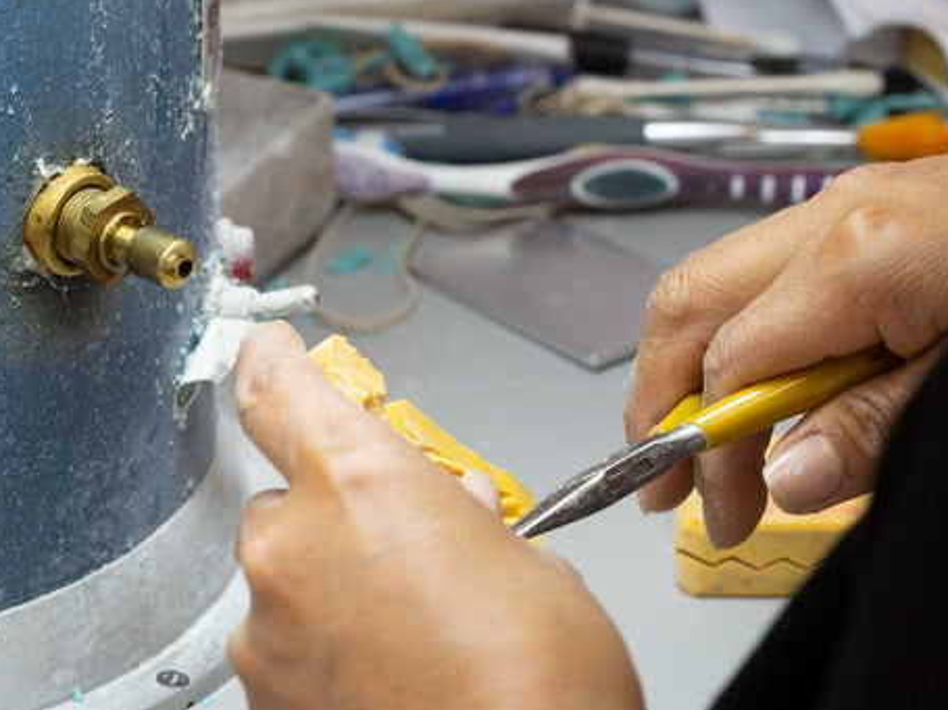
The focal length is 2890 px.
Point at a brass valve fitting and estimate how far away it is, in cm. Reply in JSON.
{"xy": [101, 232], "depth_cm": 74.6}
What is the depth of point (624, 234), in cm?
110.7
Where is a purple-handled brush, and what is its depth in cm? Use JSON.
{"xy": [582, 178], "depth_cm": 109.7}
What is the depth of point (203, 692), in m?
0.842
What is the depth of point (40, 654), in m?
0.811
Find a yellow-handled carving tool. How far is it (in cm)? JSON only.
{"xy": [701, 436], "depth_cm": 71.4}
